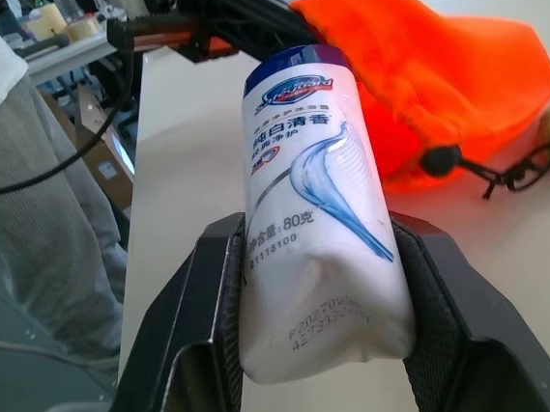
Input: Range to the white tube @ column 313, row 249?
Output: 2.6 inches
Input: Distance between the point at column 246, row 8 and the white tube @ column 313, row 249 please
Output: 5.5 inches
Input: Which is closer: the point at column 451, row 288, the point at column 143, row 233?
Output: the point at column 451, row 288
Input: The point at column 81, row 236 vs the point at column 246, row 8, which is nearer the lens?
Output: the point at column 246, row 8
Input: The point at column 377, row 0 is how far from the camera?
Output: 6.1 inches
